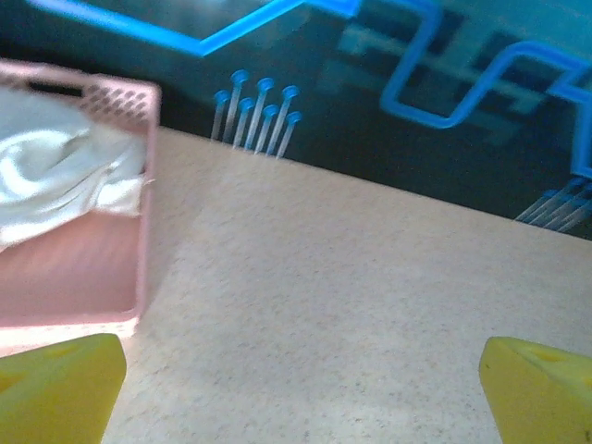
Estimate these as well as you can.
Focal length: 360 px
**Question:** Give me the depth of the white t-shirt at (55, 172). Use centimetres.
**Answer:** 39.1 cm

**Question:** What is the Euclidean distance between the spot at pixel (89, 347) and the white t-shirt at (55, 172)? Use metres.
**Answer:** 0.386 m

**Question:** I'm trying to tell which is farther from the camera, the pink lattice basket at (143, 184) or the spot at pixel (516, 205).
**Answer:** The spot at pixel (516, 205)

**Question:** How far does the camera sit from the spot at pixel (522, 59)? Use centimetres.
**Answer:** 47.0 cm

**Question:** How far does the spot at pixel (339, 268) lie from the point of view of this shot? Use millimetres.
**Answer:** 513 mm

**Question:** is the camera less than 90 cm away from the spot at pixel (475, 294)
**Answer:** Yes

